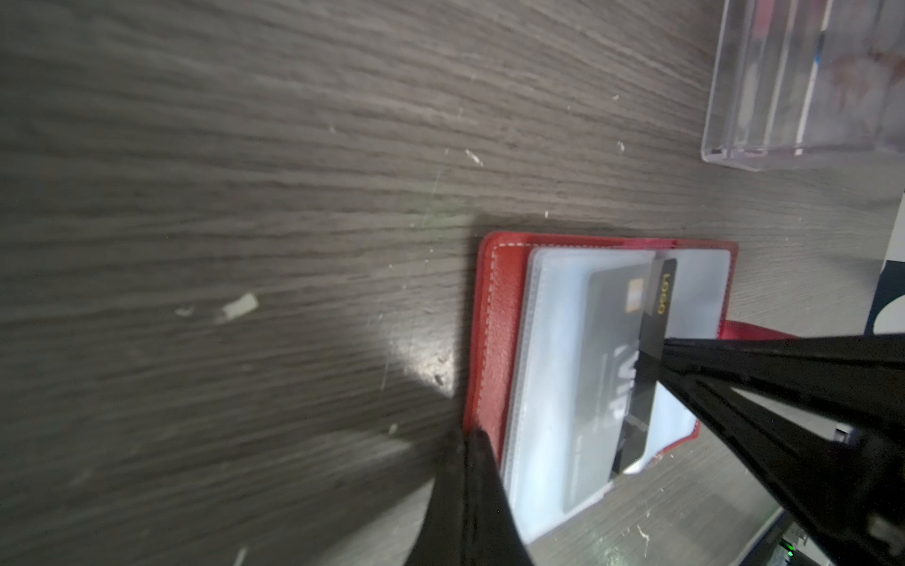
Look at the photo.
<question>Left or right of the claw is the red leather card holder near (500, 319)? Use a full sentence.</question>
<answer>The side of the gripper that the red leather card holder near (500, 319) is on is the right.</answer>
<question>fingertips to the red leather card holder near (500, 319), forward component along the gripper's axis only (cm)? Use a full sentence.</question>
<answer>In the pointing direction, the distance still to close between the jaws and the red leather card holder near (500, 319) is 1.4cm.</answer>
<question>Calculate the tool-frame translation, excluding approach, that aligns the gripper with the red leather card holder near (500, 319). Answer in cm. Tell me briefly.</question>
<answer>It's 1.3cm right and 3.6cm up.</answer>
